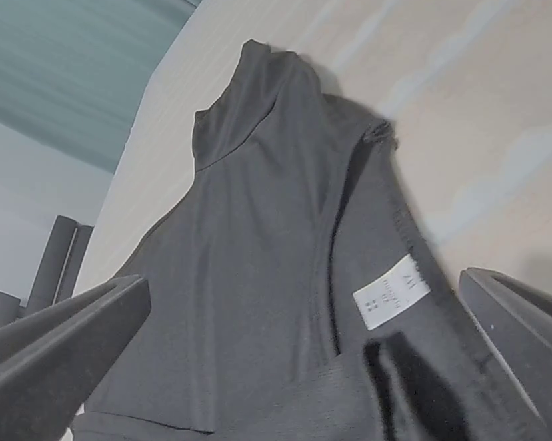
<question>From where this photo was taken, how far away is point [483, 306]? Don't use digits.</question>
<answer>Eight centimetres</answer>
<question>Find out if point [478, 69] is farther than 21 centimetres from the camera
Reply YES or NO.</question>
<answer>NO</answer>
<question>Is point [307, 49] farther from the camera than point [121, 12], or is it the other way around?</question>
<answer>Point [121, 12]</answer>
